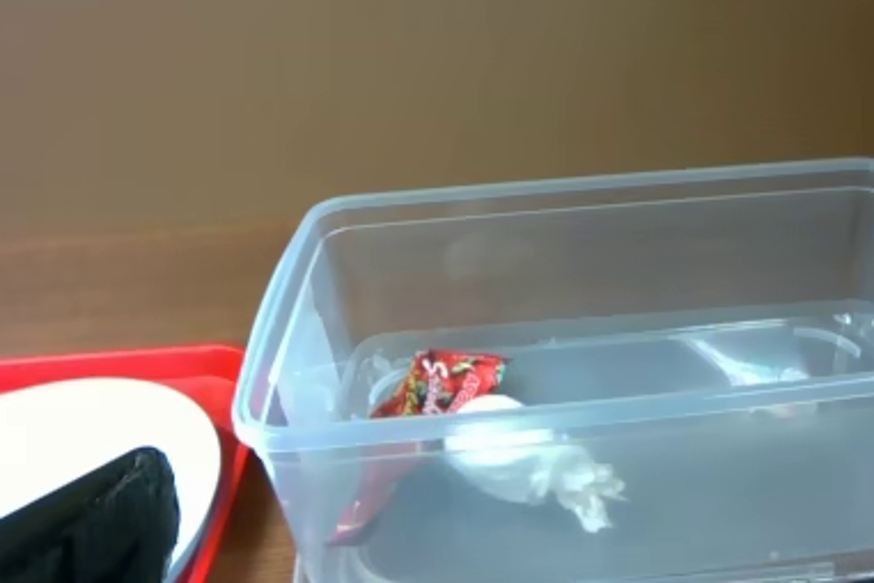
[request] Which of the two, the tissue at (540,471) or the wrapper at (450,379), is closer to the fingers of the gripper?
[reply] tissue
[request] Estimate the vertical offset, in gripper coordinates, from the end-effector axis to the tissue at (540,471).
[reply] 10.8 cm down
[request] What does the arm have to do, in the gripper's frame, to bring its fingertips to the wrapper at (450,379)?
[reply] 4.4 cm to the left, 16.9 cm down, 24.5 cm forward
